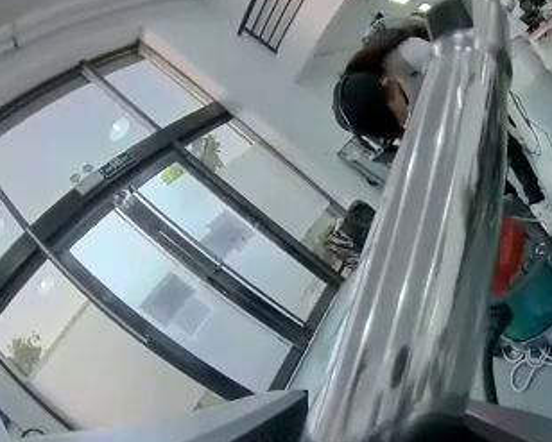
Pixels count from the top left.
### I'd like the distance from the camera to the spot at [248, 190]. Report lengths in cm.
331.6 cm

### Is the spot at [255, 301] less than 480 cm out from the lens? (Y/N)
Y

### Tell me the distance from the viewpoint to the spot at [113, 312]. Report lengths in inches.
88.2 in

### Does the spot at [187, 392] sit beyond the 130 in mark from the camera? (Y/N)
N

